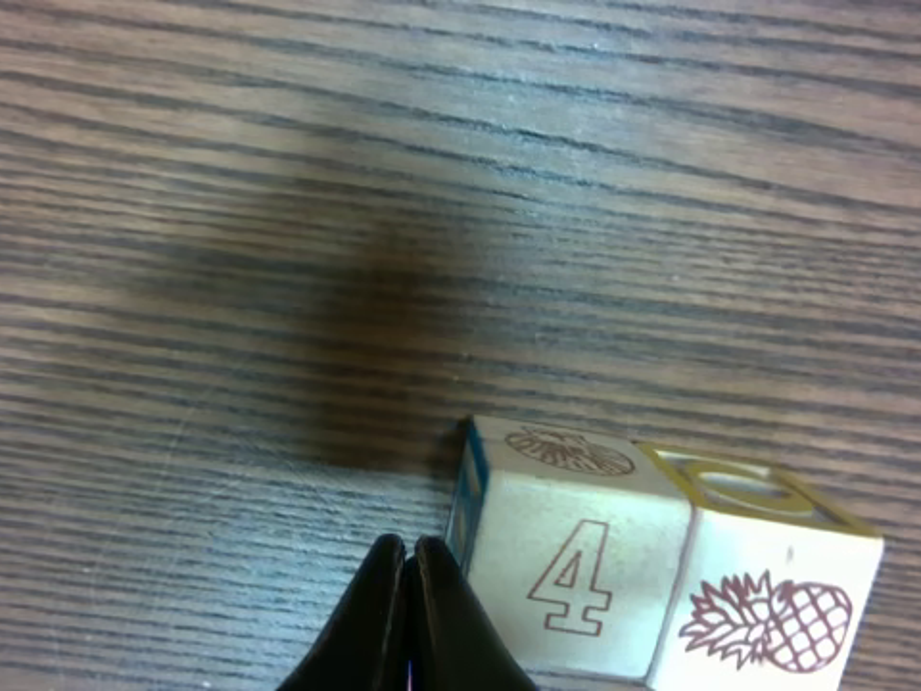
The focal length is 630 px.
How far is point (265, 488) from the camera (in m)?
0.120
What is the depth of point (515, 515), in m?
0.089
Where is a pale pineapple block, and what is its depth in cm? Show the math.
Location: (781, 559)
Edge pixels: (682, 567), (877, 567)
Size in pixels = 877 - 682 = 195 px
Real size ≈ 2.9 cm
Distance from the camera = focal length * real size / size in pixels = 630 * 2.9 / 195 = 9.4 cm
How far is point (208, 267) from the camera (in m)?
0.113
